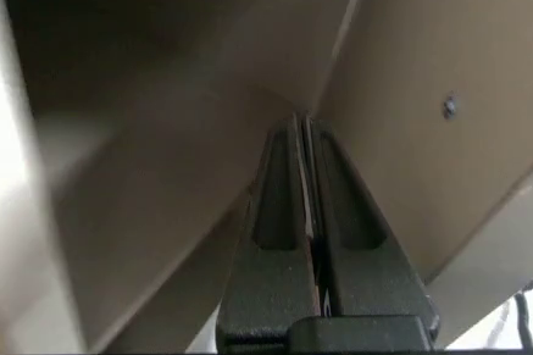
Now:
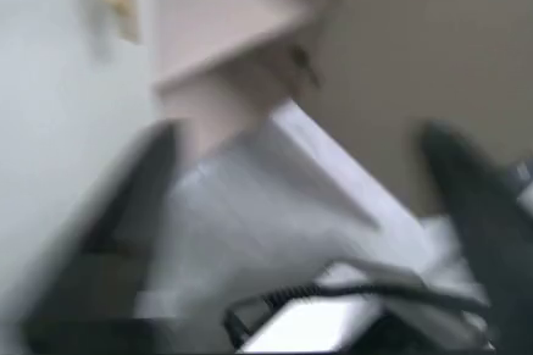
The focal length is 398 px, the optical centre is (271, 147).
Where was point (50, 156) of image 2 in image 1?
out of view
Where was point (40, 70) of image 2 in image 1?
out of view
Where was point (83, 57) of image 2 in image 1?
out of view
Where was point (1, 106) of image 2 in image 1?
out of view
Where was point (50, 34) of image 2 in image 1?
out of view
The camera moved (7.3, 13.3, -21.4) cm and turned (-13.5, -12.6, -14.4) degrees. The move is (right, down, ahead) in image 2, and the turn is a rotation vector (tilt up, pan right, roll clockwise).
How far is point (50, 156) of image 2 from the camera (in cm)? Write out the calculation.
In image 1: out of view, so can't triangulate
Depth ≈ 46.3 cm
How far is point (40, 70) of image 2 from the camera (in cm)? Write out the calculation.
In image 1: out of view, so can't triangulate
Depth ≈ 35.3 cm
